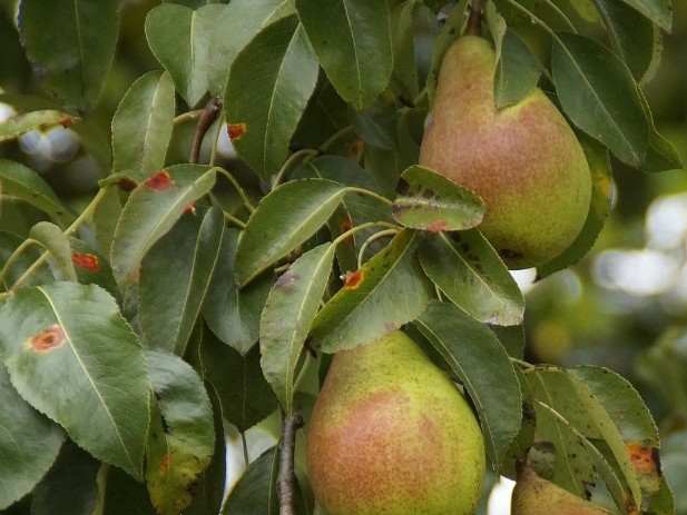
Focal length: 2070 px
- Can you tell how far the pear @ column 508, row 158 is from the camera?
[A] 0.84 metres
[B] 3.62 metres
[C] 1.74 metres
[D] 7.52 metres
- A
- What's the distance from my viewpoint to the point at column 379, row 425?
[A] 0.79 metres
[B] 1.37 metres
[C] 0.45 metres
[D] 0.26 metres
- A
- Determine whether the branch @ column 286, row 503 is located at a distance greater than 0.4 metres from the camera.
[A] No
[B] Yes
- B
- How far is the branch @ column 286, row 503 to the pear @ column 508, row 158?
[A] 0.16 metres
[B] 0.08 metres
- A
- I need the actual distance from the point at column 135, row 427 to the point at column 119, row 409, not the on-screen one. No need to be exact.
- 0.01 metres
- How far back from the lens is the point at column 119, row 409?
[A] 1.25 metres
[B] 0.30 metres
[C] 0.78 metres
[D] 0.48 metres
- C
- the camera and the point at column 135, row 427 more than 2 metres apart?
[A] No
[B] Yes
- A
